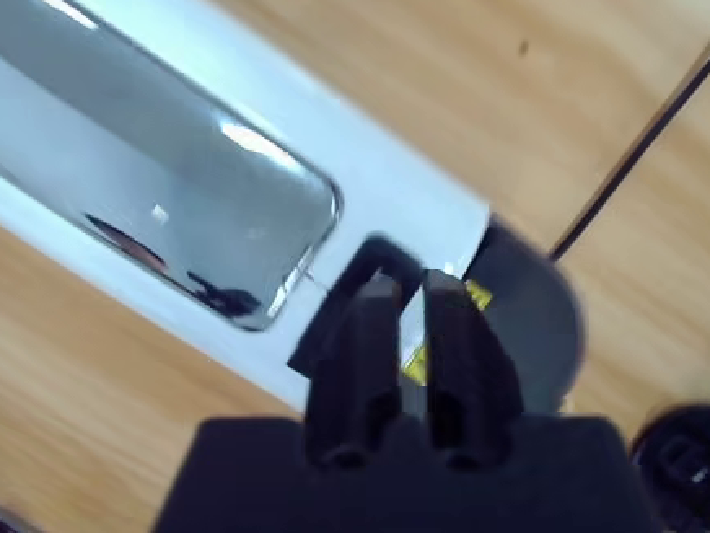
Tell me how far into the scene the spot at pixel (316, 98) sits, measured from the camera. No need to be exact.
The spot at pixel (316, 98) sits 0.15 m from the camera.
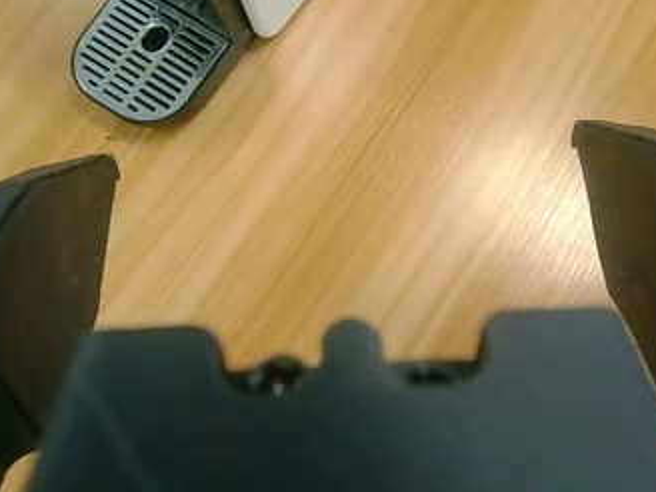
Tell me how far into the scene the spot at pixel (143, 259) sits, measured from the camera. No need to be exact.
The spot at pixel (143, 259) sits 0.37 m from the camera.
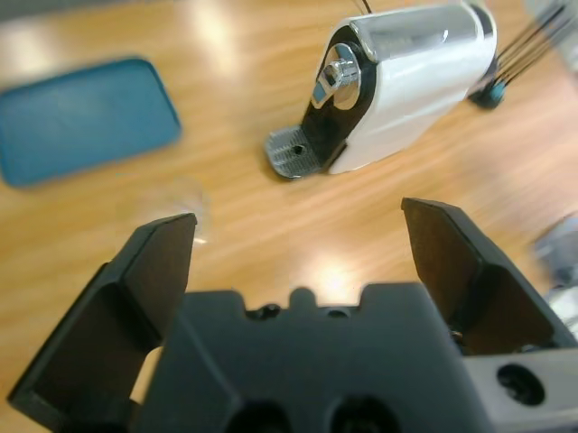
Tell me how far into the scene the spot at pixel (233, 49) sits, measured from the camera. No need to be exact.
The spot at pixel (233, 49) sits 0.47 m from the camera.
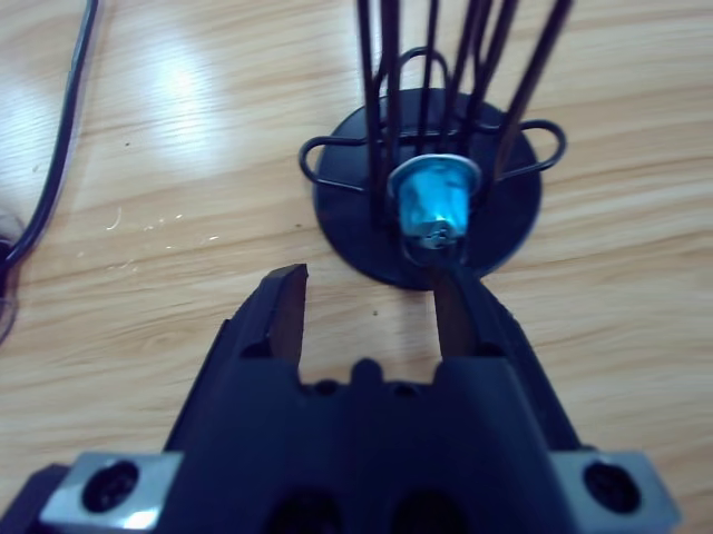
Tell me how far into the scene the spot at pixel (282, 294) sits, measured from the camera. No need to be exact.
The spot at pixel (282, 294) sits 0.09 m from the camera.
